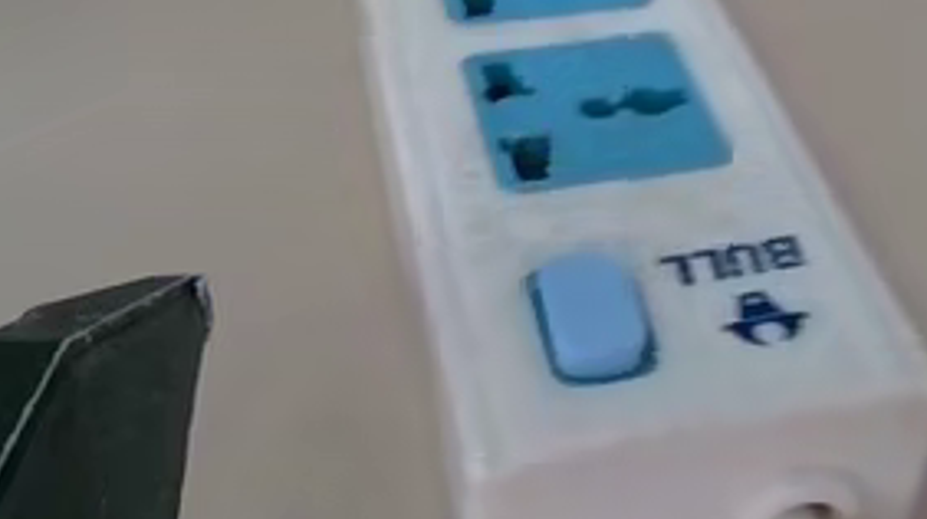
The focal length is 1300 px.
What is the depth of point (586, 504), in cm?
14.4
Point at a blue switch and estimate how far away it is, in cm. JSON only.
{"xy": [583, 293], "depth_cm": 15.1}
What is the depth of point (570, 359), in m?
0.14
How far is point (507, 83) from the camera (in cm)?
19.3
